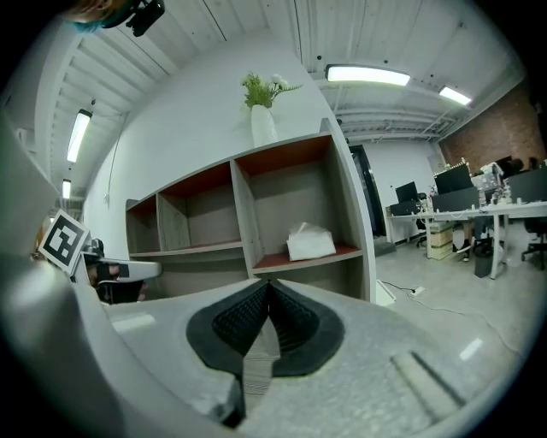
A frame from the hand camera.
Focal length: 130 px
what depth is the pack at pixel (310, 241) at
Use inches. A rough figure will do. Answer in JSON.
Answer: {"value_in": 11}
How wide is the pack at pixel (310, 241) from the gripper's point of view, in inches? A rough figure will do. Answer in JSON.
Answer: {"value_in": 4}
